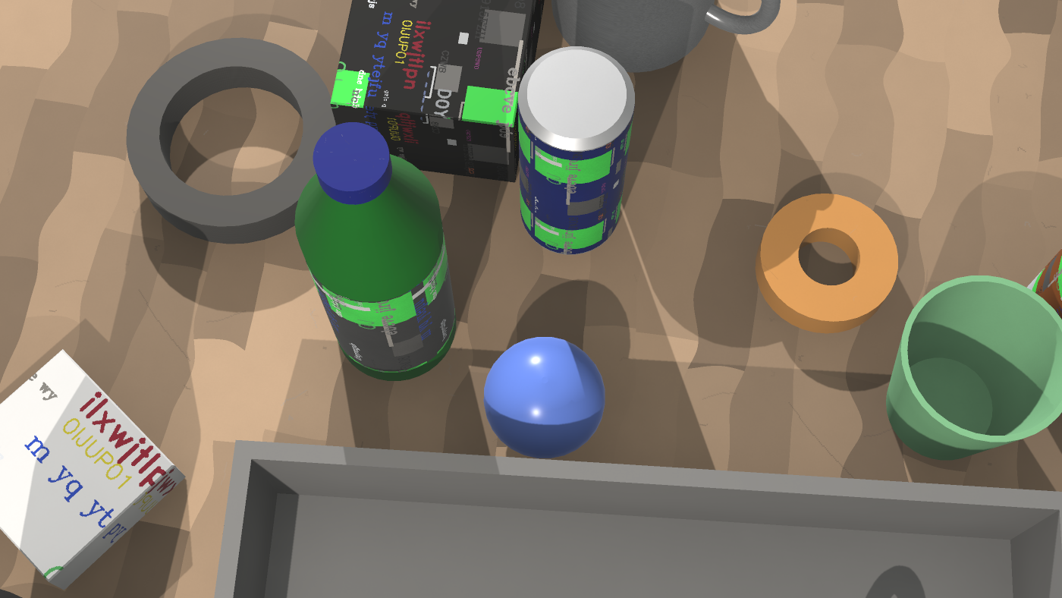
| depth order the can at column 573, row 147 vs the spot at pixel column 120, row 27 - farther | the spot at pixel column 120, row 27 |
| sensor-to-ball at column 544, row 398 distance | 69 centimeters |
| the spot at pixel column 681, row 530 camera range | 73 centimeters |
